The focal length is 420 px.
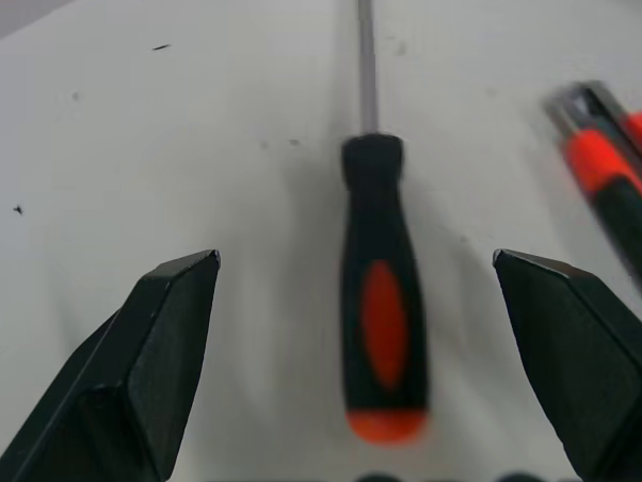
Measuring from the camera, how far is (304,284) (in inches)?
4.97

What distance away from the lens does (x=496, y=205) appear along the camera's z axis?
0.427 ft

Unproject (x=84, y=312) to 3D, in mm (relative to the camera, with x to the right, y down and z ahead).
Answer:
(-76, 23, 134)

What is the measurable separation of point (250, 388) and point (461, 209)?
8.2 cm

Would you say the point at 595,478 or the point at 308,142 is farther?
the point at 308,142

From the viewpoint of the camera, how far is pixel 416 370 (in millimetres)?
109

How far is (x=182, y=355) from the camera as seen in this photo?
7.7cm

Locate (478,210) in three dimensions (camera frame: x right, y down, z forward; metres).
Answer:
(0.049, -0.009, 0.130)

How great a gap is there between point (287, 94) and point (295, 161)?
0.096 ft

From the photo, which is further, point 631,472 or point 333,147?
point 333,147

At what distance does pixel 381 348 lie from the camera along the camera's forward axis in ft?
0.362

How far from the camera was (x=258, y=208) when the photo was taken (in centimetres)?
13.9

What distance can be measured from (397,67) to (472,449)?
0.125 metres

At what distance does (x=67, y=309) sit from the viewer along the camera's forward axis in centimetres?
13.5

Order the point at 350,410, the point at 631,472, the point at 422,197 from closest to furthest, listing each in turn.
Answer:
the point at 631,472, the point at 350,410, the point at 422,197

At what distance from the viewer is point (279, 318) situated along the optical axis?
0.406ft

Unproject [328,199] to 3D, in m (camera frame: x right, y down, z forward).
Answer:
(0.003, -0.013, 0.136)

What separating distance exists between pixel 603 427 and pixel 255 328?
0.087m

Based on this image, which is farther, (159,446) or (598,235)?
(598,235)

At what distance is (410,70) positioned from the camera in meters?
0.151

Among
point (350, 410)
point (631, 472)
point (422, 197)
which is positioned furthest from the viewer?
point (422, 197)

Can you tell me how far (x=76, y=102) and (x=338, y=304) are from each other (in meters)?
0.134

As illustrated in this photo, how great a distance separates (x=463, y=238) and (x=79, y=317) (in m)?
0.123
